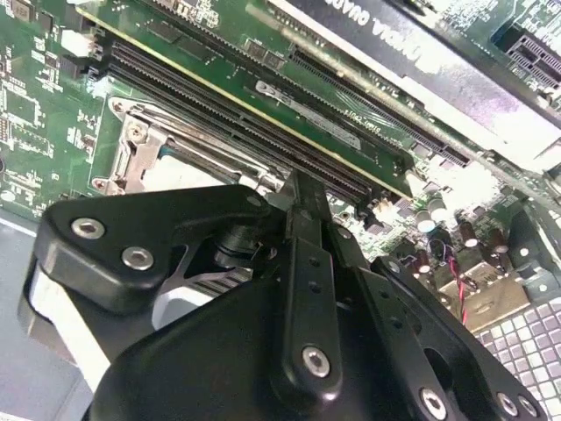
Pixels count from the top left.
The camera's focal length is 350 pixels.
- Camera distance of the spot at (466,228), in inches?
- 7.1 inches
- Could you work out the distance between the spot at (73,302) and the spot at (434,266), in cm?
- 19.1 centimetres
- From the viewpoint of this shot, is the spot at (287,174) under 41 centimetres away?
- yes
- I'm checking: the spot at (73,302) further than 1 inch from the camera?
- yes
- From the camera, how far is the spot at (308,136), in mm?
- 128 millimetres
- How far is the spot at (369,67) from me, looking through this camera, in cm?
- 7.1 centimetres
